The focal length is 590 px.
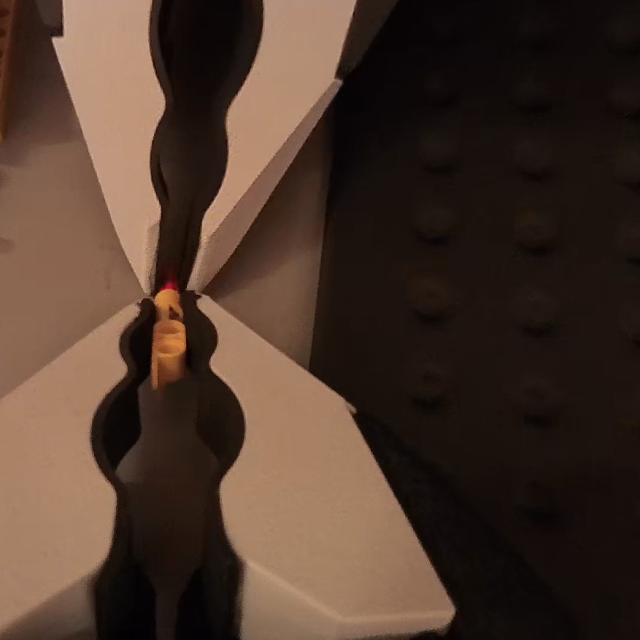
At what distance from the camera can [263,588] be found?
67 millimetres

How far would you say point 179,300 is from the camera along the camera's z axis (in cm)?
13.9

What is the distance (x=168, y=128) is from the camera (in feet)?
0.584

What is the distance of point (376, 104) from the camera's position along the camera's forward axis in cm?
17.6

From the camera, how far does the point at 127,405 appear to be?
3.78 inches
